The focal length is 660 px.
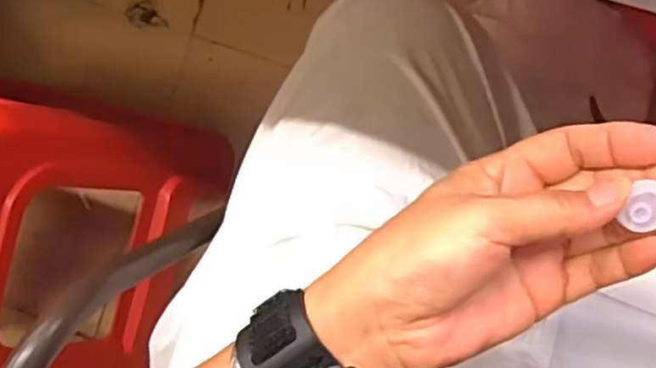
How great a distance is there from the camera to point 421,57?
0.494 metres

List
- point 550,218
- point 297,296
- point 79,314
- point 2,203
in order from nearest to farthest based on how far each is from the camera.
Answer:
1. point 550,218
2. point 297,296
3. point 79,314
4. point 2,203

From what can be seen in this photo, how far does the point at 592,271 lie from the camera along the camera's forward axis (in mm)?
281

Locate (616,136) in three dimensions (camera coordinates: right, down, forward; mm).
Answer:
(116, -18, 265)

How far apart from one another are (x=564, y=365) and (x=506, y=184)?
0.209 m

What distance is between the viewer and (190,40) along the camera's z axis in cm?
109.2

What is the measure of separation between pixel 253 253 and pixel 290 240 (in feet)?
0.096

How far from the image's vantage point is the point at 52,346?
42.2 cm

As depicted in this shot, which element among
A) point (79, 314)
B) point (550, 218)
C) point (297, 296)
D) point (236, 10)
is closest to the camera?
point (550, 218)

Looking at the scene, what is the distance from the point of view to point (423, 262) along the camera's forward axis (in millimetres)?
244

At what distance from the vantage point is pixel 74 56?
1123 millimetres

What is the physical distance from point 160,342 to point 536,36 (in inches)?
24.81

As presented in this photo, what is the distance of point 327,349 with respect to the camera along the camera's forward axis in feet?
0.848

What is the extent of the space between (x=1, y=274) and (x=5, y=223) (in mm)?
53

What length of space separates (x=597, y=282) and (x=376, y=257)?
0.333 ft

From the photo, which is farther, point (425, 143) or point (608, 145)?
point (425, 143)

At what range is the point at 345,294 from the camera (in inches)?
10.35

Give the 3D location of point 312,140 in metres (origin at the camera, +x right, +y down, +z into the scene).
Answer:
(-0.010, -0.029, 0.483)

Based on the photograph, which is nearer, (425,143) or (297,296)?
(297,296)

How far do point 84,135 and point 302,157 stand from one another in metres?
0.334

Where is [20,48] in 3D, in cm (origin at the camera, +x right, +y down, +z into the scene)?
(-48.6, -21.0, 111.0)

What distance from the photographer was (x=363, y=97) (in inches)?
18.70

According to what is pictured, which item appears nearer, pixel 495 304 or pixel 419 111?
pixel 495 304
